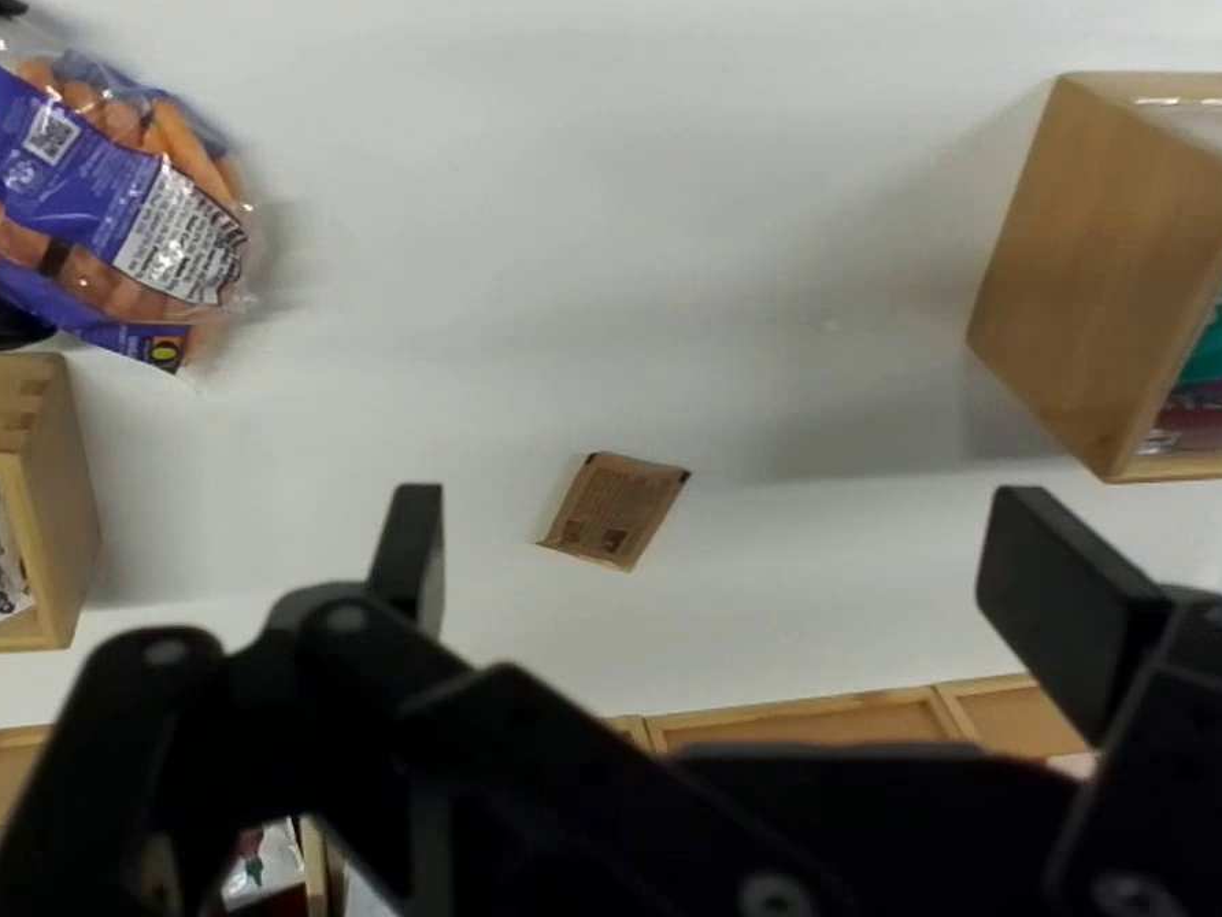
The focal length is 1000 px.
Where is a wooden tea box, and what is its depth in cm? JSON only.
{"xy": [1115, 273], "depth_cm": 33.4}
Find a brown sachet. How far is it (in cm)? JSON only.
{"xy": [614, 511], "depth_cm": 44.2}
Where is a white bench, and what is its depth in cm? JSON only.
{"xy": [514, 107], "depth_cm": 33.1}
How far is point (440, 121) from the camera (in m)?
0.330
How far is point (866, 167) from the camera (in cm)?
36.2
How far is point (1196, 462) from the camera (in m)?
0.347
